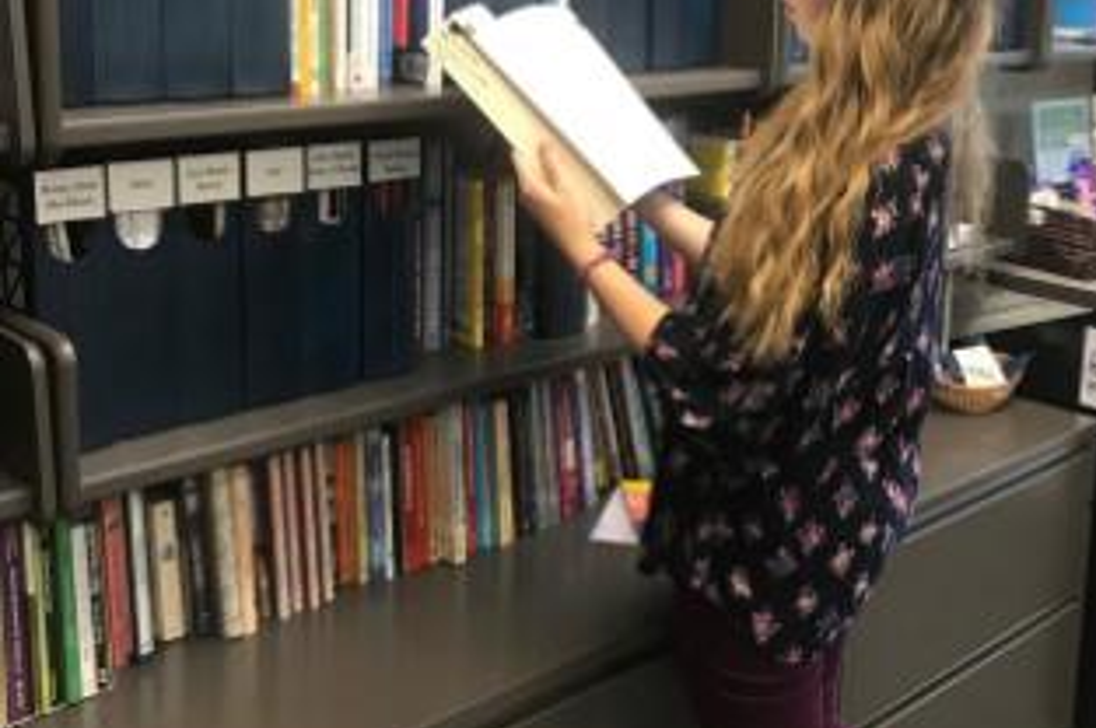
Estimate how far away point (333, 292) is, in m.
1.676
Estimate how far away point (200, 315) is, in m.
1.566
